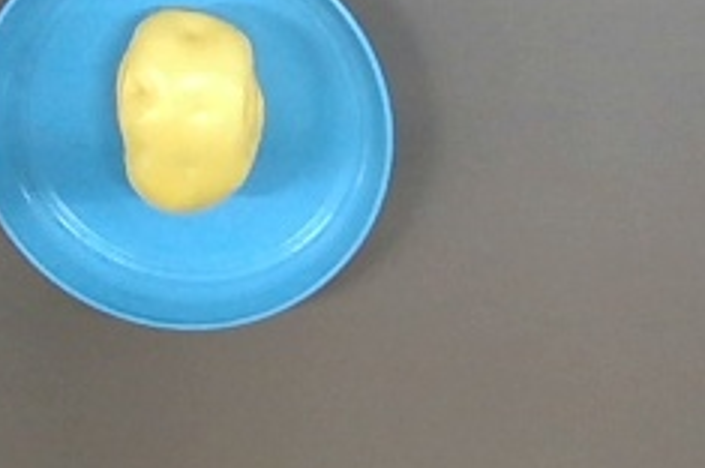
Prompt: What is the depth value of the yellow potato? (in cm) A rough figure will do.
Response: 50

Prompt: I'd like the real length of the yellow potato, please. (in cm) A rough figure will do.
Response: 9

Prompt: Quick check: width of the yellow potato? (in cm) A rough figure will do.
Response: 6

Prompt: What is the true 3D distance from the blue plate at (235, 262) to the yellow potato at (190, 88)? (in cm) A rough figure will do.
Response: 11

